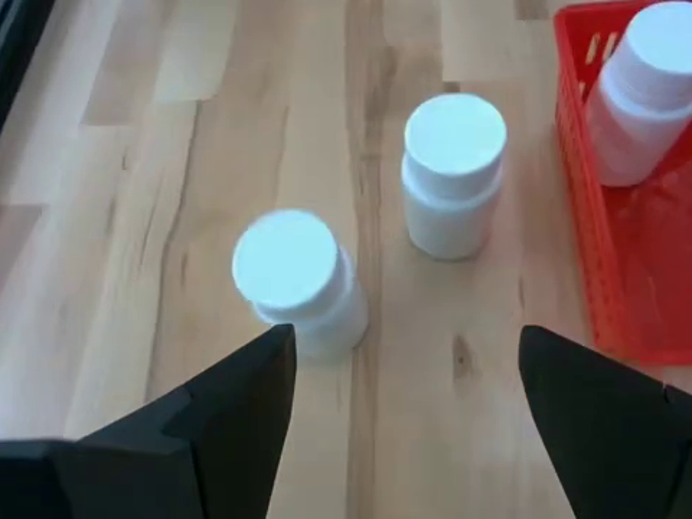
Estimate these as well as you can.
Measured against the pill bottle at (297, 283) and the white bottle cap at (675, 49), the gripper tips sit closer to the pill bottle.
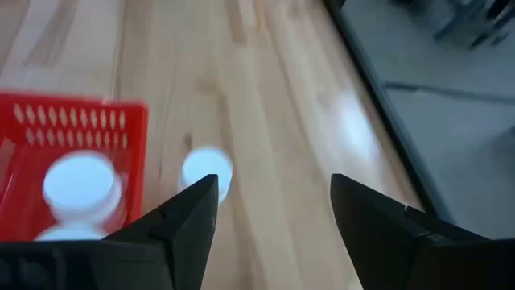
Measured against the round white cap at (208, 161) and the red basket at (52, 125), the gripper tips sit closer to the round white cap.
